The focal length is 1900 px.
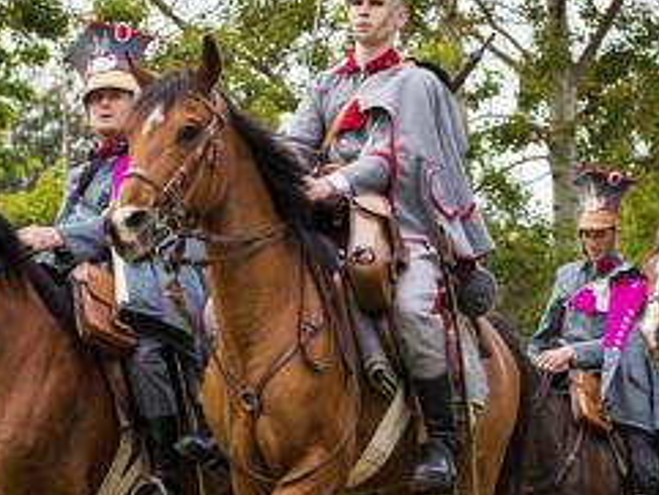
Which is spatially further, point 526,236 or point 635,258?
point 635,258

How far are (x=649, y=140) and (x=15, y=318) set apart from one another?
14.6 metres

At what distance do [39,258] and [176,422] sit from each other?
128 centimetres

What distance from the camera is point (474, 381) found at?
30.5 feet

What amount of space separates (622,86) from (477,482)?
44.9 ft

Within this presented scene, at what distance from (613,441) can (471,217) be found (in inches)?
159

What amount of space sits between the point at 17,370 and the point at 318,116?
1.93 metres

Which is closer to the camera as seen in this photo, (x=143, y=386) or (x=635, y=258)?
(x=143, y=386)

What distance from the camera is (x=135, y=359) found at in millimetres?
9500

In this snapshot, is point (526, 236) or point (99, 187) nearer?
point (99, 187)

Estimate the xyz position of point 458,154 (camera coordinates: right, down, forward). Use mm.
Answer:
(630, -456, 9317)

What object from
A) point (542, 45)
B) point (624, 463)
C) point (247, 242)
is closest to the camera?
point (247, 242)

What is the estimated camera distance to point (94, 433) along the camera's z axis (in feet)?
30.2

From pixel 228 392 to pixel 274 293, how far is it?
1.63ft

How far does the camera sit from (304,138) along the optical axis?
31.0 feet

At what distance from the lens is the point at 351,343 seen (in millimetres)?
8552

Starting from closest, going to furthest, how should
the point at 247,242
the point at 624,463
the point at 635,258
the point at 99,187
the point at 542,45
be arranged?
1. the point at 247,242
2. the point at 99,187
3. the point at 624,463
4. the point at 542,45
5. the point at 635,258

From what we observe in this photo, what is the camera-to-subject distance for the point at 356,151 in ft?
29.8

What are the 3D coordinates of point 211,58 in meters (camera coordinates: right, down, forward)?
(-0.49, -0.79, 8.04)

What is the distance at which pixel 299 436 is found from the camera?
8.20m

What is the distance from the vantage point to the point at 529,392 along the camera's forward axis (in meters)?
11.4

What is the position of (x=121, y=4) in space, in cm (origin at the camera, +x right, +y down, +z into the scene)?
(-244, -286, 2246)

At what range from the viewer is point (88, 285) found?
943 centimetres
